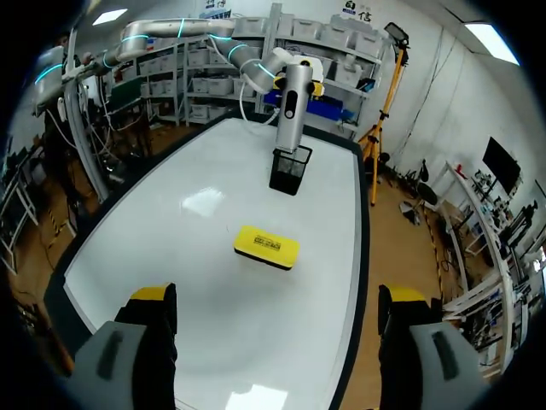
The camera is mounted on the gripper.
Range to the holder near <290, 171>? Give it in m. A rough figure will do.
0.39
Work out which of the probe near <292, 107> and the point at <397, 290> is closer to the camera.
point at <397, 290>
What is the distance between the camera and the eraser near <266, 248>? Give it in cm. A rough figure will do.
30
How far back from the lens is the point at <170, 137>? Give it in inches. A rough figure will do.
80
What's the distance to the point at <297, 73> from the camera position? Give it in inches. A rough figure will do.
10
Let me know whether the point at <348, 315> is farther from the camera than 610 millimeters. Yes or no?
no
